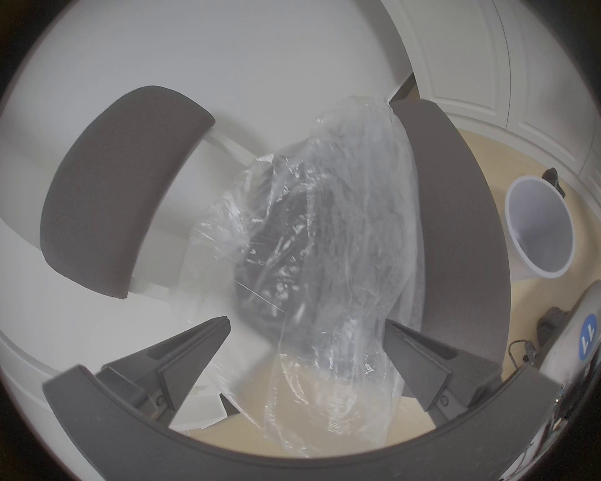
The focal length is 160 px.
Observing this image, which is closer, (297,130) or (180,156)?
(180,156)

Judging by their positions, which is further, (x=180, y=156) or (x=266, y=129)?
(x=266, y=129)

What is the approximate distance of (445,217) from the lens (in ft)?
0.375

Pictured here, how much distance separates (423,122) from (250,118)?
18.00 inches

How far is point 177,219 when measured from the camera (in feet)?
1.388

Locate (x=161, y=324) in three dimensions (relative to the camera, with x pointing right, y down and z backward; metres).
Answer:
(-0.310, 0.186, -0.267)

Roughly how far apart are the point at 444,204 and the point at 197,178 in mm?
541

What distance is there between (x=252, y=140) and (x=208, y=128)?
0.657 ft

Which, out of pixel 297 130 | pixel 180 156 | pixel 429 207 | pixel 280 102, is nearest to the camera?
pixel 429 207

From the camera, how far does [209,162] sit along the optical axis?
1.326 feet

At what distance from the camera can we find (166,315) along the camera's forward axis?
0.917ft

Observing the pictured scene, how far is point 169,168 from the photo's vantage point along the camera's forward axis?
0.206 metres

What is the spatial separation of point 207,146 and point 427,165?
1.673ft

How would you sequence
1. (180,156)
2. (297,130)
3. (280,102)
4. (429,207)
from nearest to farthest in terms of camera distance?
1. (429,207)
2. (180,156)
3. (280,102)
4. (297,130)

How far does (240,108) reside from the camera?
0.372 metres

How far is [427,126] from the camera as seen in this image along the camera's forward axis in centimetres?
14.7

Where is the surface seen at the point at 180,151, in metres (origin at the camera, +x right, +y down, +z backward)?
(-0.209, -0.157, -0.219)

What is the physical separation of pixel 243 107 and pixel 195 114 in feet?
0.669

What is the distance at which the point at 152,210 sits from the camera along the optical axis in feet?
0.629

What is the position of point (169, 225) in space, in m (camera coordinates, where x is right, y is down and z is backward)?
(-0.404, -0.051, -0.414)

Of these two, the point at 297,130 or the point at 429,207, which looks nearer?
the point at 429,207

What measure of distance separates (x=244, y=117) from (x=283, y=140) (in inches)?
6.06

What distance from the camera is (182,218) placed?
0.433 metres
